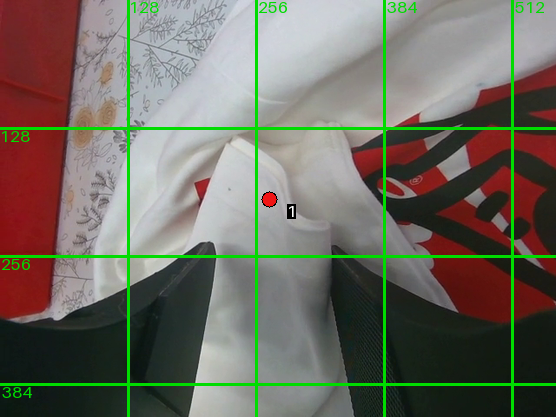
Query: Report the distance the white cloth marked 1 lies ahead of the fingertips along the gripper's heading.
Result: Roughly 0.7 in
